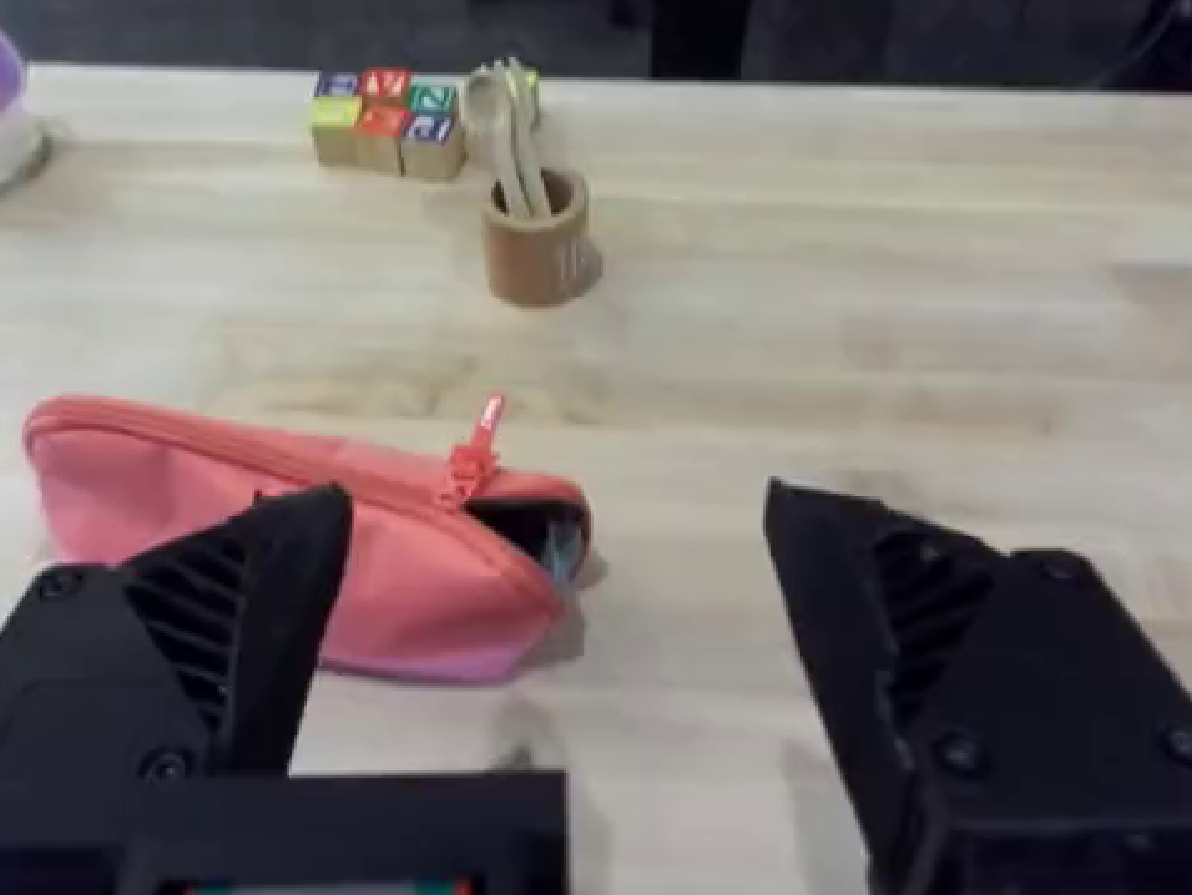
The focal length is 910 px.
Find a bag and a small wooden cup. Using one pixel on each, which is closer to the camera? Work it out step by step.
Bag: at (472, 529), depth ≈ 32.5 cm
Small wooden cup: at (544, 263), depth ≈ 48.4 cm
Compare the depths: 32.5 < 48.4
Answer: bag
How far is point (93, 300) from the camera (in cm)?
51.8
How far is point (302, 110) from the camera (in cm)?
62.9
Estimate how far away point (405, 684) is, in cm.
38.0
